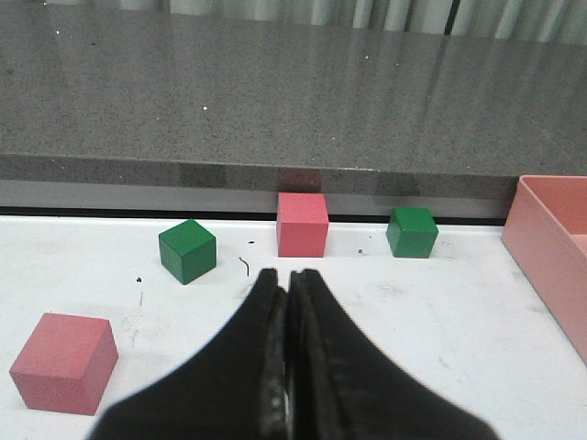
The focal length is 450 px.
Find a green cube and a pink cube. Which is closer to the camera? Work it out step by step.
Green cube: pixel (186, 245), depth ≈ 51.3 cm
Pink cube: pixel (61, 368), depth ≈ 37.1 cm
Comparison: 37.1 < 51.3
Closer to the camera: pink cube
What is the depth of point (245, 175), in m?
0.584
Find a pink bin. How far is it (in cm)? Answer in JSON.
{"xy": [545, 231], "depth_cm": 54.0}
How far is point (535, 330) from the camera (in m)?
0.519
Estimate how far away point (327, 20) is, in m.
1.098
